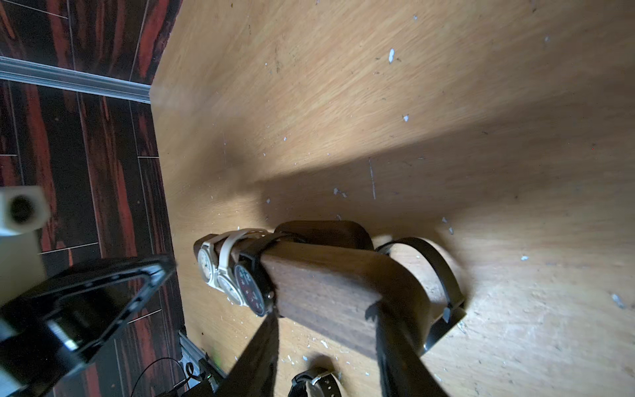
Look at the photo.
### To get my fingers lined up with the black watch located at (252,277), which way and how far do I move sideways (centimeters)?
left 4cm

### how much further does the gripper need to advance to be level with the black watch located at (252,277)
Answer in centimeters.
4cm

